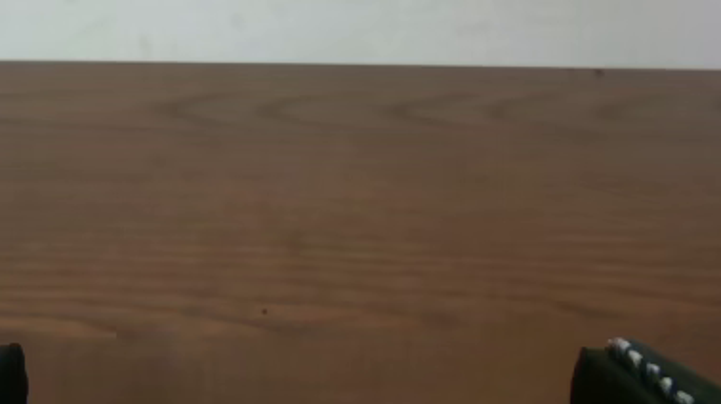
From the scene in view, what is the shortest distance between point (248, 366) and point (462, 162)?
0.808 feet

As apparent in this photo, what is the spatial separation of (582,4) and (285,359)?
19.19 inches

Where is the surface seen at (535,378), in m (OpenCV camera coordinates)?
(0.084, 0.086, 0.319)

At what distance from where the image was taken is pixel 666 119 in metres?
0.58

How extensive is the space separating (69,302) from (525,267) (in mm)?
261

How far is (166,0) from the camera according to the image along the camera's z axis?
53.4 centimetres

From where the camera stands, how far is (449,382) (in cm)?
31.0

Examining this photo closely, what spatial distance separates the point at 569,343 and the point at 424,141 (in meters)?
0.21

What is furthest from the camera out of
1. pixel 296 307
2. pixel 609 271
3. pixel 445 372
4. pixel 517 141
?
pixel 517 141

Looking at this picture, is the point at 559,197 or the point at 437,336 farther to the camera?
the point at 559,197

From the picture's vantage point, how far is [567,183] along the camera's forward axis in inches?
18.55

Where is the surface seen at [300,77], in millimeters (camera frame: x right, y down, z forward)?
(-57, -118, 573)

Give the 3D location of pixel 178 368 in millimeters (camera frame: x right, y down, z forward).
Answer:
(-87, 79, 294)

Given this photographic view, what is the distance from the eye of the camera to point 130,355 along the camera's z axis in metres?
0.30

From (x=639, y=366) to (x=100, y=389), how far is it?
0.828 feet

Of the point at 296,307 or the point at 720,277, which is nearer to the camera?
the point at 296,307

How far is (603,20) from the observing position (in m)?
0.64

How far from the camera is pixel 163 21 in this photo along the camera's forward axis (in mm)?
543

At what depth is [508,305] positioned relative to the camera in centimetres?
35.9

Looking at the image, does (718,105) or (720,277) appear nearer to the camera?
(720,277)

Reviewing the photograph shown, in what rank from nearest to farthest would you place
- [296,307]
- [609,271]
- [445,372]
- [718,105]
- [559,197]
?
[445,372] < [296,307] < [609,271] < [559,197] < [718,105]

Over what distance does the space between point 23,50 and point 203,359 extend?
391 mm

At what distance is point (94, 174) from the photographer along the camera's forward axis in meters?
0.41
